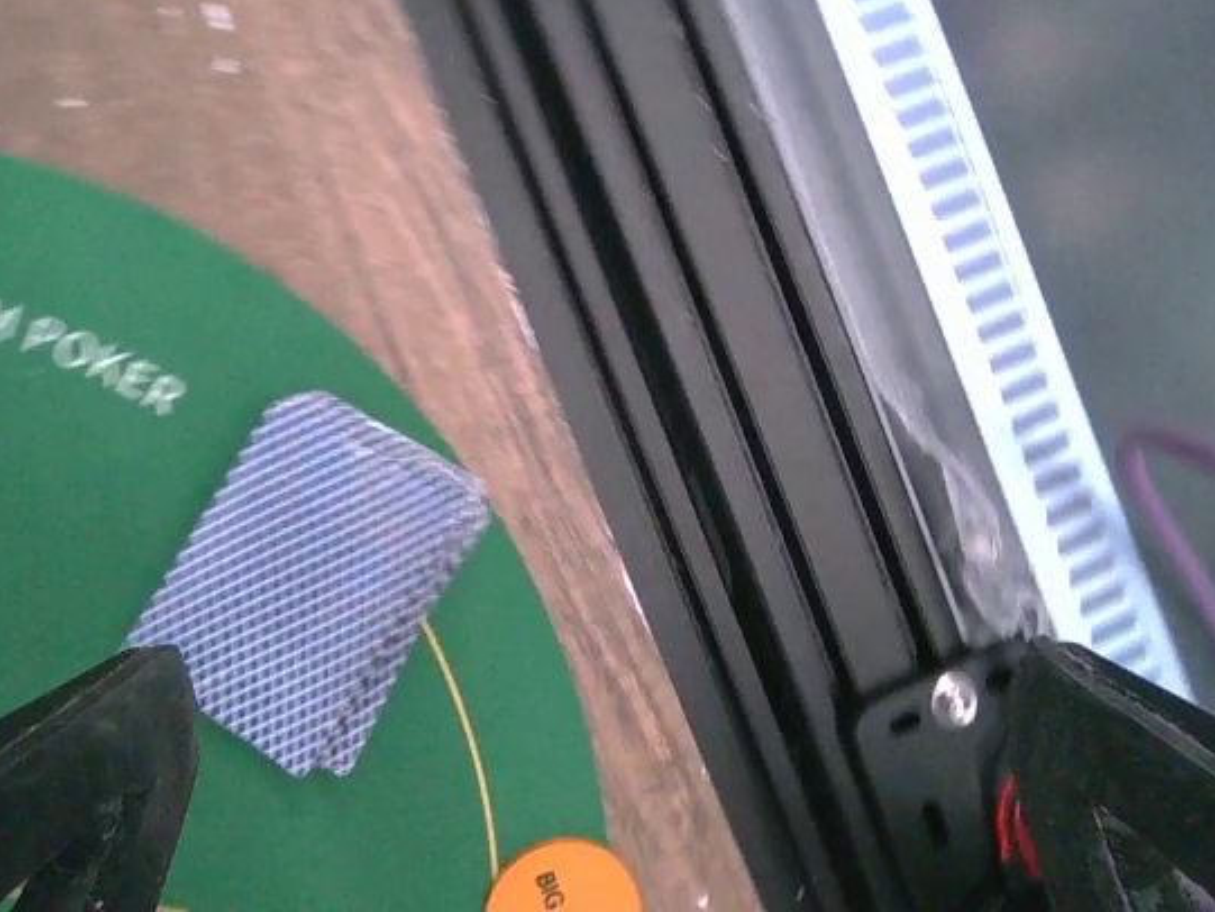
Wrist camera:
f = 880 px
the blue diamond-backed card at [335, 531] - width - 7 cm.
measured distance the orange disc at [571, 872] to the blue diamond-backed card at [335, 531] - 13 cm.
